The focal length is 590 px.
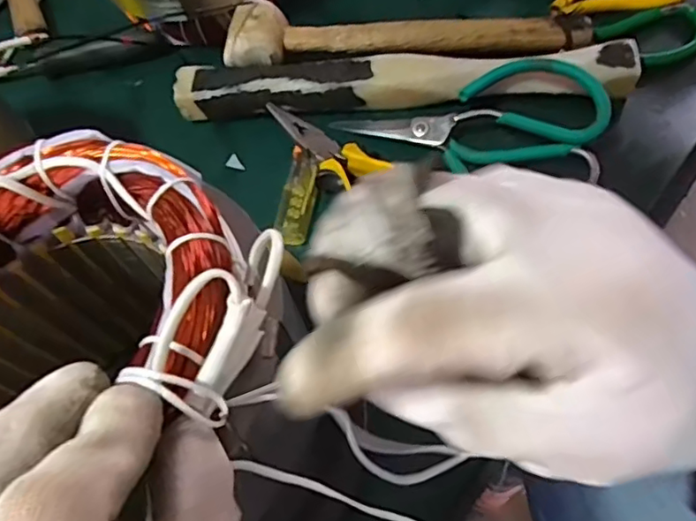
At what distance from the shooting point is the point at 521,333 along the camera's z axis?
0.13 m

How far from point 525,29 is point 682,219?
1.02 meters

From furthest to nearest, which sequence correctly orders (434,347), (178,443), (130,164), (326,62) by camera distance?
(326,62) > (130,164) > (178,443) > (434,347)

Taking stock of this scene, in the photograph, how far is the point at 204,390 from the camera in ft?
0.57

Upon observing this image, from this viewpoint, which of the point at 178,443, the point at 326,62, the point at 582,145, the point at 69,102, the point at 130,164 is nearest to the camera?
the point at 178,443

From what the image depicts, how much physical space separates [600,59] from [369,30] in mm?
166

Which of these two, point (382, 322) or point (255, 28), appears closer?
point (382, 322)

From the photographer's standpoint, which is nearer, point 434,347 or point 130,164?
point 434,347

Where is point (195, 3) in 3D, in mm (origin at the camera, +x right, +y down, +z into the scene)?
(-116, -196, 455)

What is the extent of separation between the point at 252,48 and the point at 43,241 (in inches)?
9.61

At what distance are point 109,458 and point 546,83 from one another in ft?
1.24

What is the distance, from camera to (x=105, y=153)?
0.706ft

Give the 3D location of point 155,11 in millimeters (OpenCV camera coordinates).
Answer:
(-149, -193, 462)

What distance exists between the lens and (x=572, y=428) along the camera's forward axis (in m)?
0.15

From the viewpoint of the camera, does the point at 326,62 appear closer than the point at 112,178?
No

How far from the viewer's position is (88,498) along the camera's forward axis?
0.13 meters

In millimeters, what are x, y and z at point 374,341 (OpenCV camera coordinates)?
(6, 19, 135)

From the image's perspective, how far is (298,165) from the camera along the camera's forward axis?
413 mm

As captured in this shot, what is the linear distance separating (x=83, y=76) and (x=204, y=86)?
5.50 inches

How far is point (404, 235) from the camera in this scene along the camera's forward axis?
14.2 centimetres

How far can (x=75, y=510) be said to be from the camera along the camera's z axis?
0.12 meters

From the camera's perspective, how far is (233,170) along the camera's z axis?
1.413 feet

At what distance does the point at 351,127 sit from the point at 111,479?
0.33 meters
